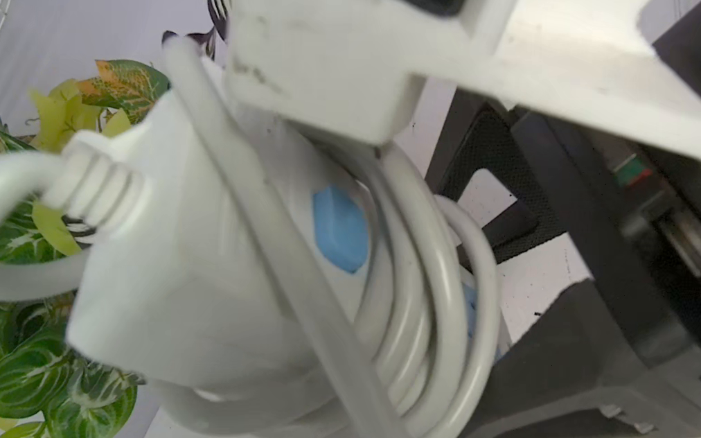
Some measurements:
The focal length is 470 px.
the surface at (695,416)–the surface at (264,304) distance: 10 centimetres.
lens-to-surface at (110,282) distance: 9 centimetres.
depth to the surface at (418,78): 8 centimetres.
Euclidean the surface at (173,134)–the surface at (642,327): 9 centimetres.
